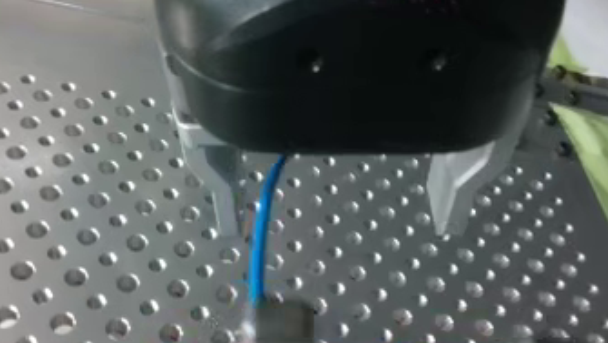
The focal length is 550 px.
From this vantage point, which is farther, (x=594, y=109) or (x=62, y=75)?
(x=594, y=109)

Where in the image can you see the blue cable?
(262, 233)

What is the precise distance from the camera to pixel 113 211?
24.4 centimetres

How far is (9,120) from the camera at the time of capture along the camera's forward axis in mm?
263

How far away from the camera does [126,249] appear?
233 mm

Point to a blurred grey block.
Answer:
[285,342]

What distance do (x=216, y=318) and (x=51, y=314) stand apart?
0.204 ft

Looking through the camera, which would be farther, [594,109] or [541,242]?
[594,109]

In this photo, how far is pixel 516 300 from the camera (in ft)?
0.884

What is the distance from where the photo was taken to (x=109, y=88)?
295mm

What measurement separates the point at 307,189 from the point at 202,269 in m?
0.072

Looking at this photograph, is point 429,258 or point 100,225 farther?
point 429,258

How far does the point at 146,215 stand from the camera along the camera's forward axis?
24.7cm

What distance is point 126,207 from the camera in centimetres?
24.7

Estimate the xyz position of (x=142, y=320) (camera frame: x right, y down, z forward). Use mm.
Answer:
(-63, 58, 214)

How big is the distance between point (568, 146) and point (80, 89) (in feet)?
0.981

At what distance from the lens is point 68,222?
0.234 m

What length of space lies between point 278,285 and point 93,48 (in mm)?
177

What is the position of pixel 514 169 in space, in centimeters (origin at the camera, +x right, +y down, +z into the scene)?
(12.8, -0.1, 33.9)
